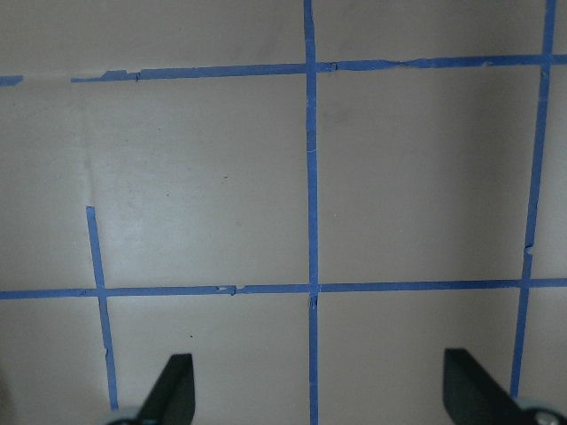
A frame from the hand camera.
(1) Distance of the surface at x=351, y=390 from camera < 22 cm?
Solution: No
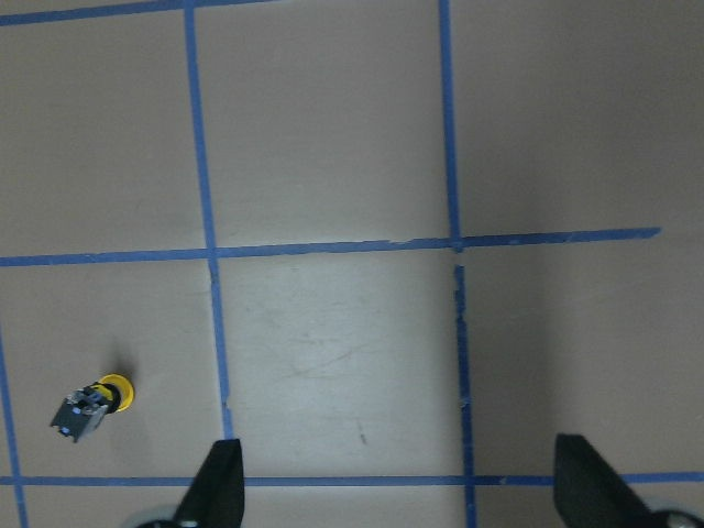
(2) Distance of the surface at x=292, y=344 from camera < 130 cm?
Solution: Yes
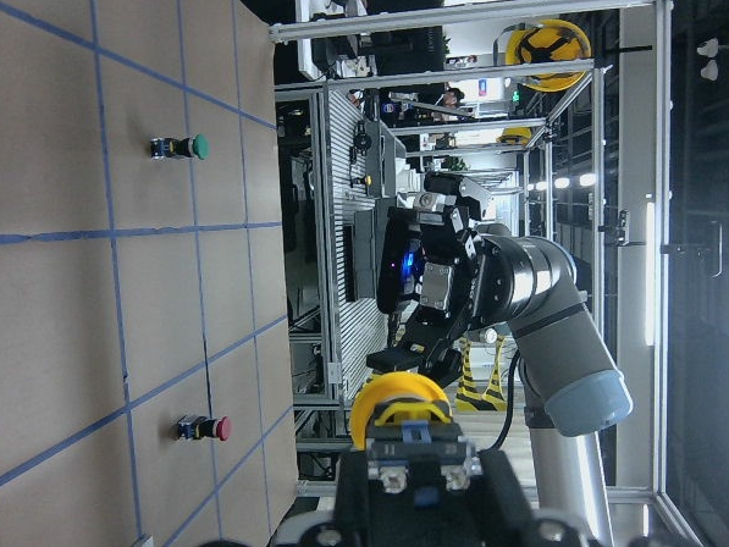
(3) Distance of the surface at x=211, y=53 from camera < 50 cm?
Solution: No
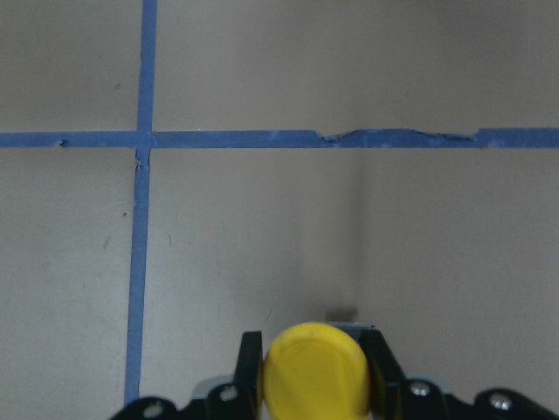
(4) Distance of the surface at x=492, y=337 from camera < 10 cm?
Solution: No
